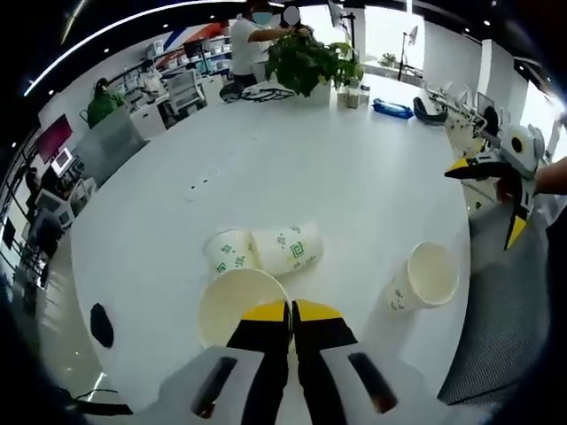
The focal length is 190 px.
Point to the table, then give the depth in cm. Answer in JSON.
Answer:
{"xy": [292, 151], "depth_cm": 45.5}

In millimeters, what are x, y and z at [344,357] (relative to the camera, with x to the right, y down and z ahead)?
(19, 49, 47)

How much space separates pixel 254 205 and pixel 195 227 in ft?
0.408

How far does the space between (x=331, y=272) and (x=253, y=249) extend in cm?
11.9

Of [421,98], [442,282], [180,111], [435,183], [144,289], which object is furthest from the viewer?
[180,111]

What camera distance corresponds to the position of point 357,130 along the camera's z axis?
51.5cm

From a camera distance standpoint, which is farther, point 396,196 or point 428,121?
point 428,121

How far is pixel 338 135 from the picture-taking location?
49.9 cm

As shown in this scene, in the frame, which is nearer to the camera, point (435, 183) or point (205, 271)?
point (205, 271)

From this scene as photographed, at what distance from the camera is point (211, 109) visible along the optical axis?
817mm

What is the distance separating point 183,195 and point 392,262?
44.8 cm

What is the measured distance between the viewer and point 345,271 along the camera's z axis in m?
0.255

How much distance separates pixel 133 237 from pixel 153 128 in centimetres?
241.8

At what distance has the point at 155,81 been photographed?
2.135 meters

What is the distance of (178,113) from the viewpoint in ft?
6.855

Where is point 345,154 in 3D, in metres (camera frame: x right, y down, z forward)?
(0.142, -0.142, 0.433)

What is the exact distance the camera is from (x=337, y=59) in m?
0.498

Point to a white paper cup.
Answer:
(232, 305)

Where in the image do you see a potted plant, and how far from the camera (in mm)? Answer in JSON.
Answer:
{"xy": [306, 57], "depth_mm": 478}

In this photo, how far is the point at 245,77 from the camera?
1.143m
